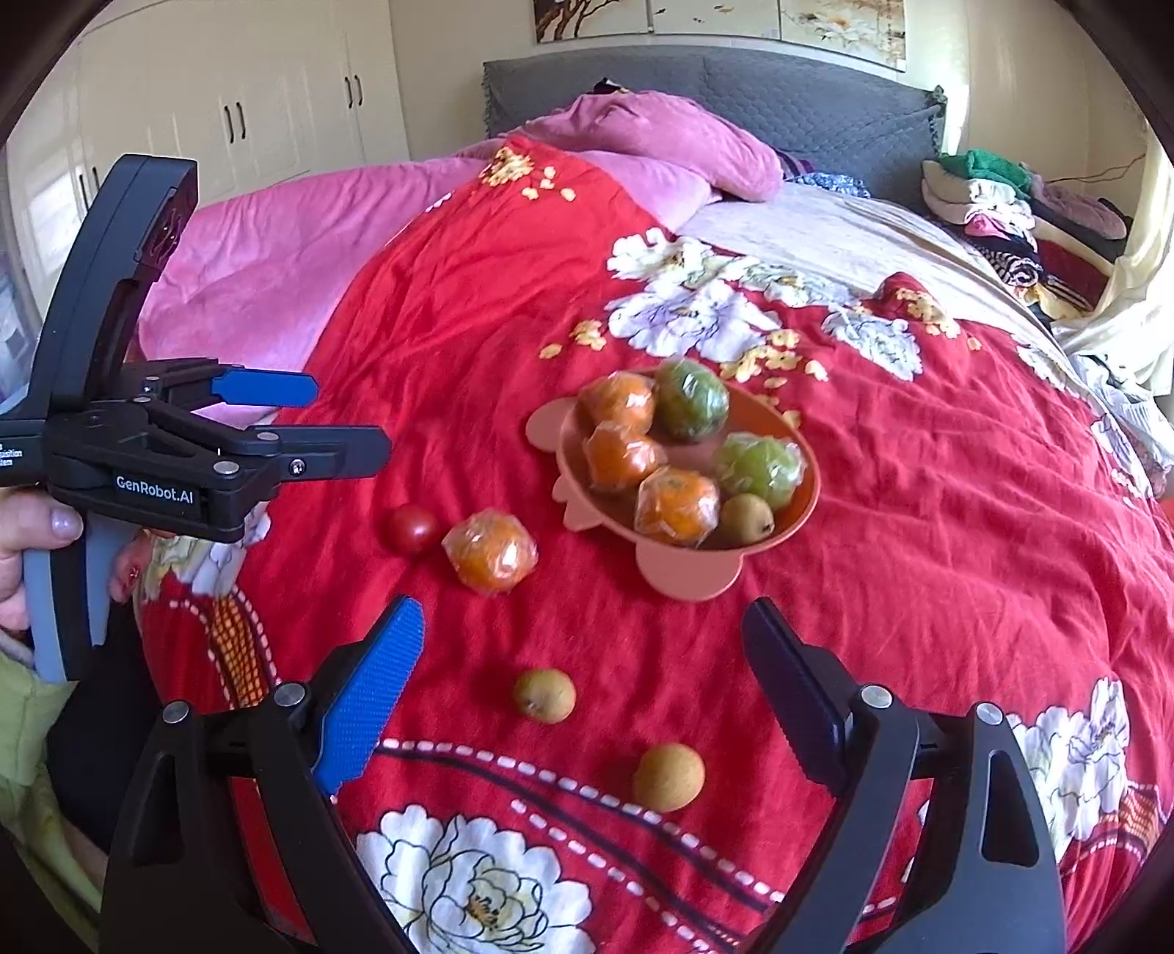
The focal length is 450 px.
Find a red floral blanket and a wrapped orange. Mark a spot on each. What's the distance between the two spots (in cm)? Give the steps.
Red floral blanket: pixel (954, 529), depth ≈ 19.2 cm
Wrapped orange: pixel (490, 551), depth ≈ 19.6 cm
Gap across the image ≈ 25.6 cm
Depth gap = 19.6 - 19.2 = 0.4 cm
Distance = √(gap across the image² + depth gap²) = √(25.6² + 0.4²) = 25.6 cm
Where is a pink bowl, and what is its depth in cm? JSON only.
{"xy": [785, 528], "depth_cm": 19.8}
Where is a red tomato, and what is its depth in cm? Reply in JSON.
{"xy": [413, 529], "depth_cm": 21.7}
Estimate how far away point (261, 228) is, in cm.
33.1
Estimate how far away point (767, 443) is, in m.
0.216
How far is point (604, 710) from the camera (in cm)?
16.3
